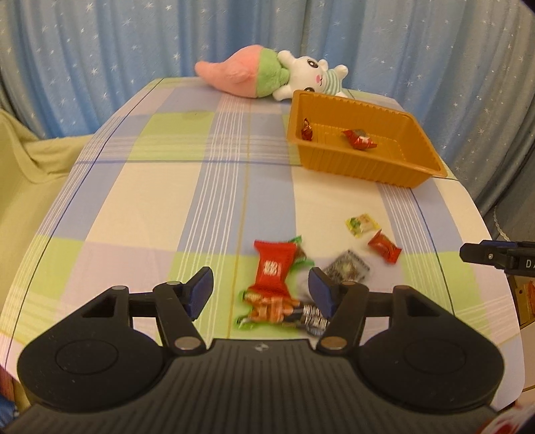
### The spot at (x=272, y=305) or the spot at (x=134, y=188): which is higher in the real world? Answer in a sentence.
The spot at (x=272, y=305) is higher.

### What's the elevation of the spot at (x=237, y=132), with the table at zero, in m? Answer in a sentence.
Its height is 0.000 m.

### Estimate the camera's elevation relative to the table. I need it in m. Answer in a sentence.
The camera is at 0.265 m.

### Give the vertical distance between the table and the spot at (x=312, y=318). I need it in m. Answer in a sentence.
Its height is 0.029 m.

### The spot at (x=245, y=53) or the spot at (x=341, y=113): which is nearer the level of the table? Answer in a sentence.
It's the spot at (x=341, y=113).

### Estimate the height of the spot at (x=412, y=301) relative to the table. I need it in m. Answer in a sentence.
Its height is 0.185 m.

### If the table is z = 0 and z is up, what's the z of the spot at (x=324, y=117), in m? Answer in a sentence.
It's 0.020 m up.

